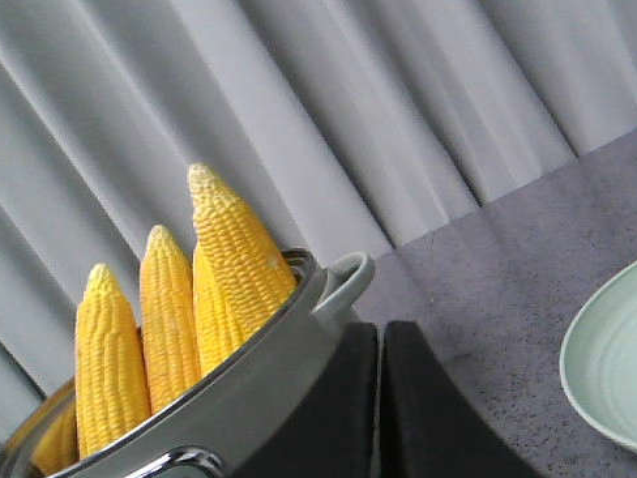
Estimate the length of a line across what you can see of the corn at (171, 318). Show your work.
Real span ≈ 3.6 cm
Endpoints: (144, 321), (192, 316)
Span in the image = √((192 - 144)² + (321 - 316)²) = 48 px
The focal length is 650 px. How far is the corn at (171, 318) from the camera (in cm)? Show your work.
Depth = focal length · real span / span in the image = 650 · 3.6 / 48 = 48.8 cm
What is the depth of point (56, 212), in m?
0.87
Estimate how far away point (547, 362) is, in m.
0.43
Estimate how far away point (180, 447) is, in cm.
32.4
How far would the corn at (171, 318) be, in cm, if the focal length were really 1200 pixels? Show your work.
Depth = focal length · real span / span in the image = 1200 · 3.6 / 48 = 90.0 cm
